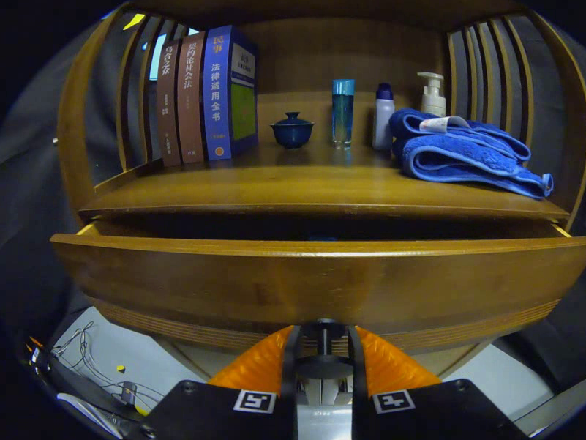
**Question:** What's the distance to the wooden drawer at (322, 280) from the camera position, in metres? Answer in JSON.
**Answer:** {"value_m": 0.122}

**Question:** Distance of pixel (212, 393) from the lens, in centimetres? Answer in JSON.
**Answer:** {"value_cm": 6.1}

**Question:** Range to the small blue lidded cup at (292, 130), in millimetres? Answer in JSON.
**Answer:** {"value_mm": 370}

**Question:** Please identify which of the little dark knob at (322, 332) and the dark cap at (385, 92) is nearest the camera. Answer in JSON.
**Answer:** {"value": "little dark knob"}

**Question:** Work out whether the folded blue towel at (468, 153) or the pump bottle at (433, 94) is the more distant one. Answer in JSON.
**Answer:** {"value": "pump bottle"}

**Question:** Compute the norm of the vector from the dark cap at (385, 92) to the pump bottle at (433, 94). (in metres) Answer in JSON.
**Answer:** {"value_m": 0.090}

